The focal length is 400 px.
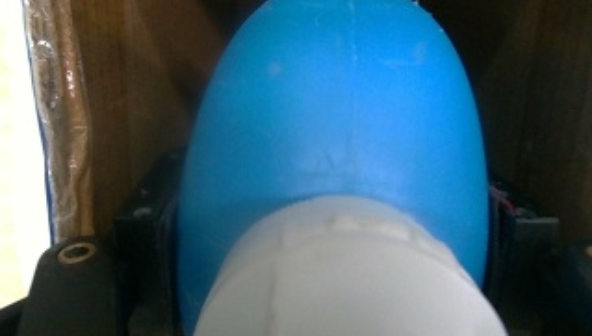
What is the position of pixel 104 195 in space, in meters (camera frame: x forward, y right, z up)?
(0.069, -0.033, -0.005)

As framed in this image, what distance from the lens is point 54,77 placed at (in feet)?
0.22

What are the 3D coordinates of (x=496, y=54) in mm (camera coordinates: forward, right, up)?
(111, 54, 31)

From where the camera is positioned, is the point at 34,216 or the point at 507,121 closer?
the point at 507,121

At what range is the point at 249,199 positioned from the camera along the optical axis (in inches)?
2.71

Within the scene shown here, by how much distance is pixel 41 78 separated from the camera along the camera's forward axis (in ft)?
0.21

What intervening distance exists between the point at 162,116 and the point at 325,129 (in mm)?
45

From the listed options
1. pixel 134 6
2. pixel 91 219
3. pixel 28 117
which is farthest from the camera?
pixel 28 117

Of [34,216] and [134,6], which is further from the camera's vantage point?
[34,216]

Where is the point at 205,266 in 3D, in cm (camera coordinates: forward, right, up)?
(7.3, -1.7, -1.8)

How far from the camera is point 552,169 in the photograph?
2.87 inches

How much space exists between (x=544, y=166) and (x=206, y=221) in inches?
2.43

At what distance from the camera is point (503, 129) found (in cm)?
9.0

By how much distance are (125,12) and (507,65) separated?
95 mm

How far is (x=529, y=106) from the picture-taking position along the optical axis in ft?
0.31

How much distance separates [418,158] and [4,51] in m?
0.28

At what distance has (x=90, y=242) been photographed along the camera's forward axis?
0.07 metres

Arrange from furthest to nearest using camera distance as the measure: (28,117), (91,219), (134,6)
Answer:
(28,117) → (134,6) → (91,219)

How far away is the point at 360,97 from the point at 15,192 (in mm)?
274

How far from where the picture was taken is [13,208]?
26.4 centimetres

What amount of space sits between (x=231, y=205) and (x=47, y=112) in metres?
0.04

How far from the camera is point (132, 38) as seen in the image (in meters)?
0.09

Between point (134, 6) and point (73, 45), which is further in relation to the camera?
point (134, 6)
